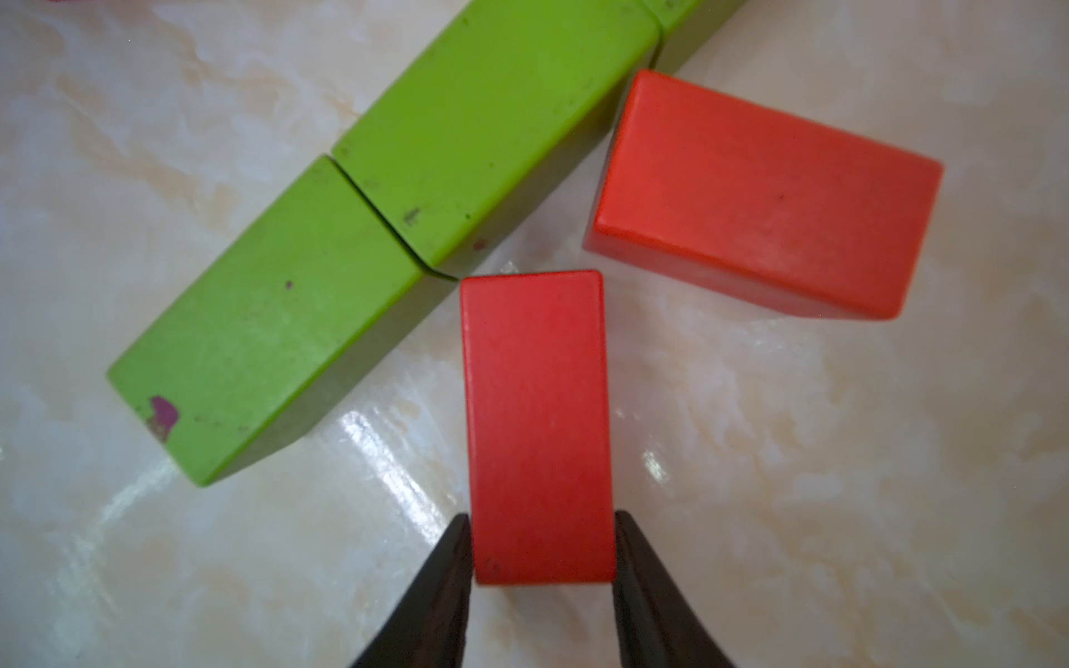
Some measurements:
<question>What gripper opening do I need for the red block at (540, 469) in meters? Leave out the unit.</question>
<answer>0.03</answer>
